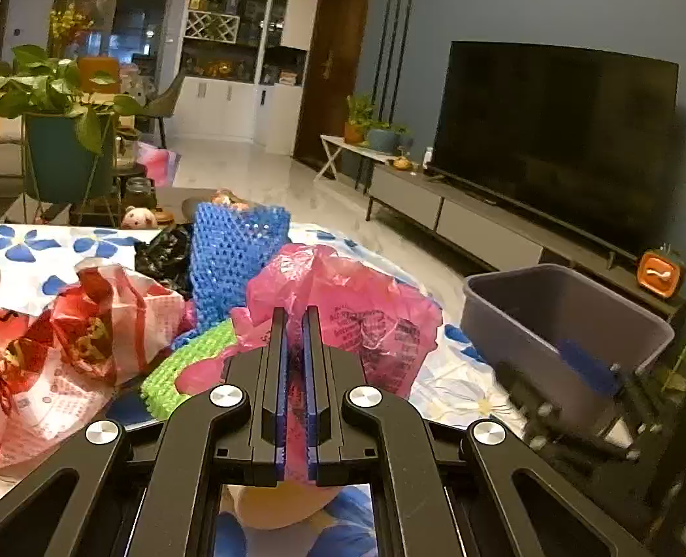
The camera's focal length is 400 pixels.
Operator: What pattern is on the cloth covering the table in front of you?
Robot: Blue and white flowers
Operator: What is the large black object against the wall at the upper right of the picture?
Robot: A television
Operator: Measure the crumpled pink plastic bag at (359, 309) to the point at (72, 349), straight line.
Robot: Straight line: 17.8 cm.
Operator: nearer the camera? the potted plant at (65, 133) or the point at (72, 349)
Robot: The point at (72, 349), by the look of it.
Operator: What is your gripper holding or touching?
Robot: Your gripper has a pink plastic bag between its jaws.
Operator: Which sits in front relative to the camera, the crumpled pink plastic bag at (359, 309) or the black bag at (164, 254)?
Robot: the crumpled pink plastic bag
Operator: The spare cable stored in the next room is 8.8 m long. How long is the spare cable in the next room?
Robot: 8.8 m
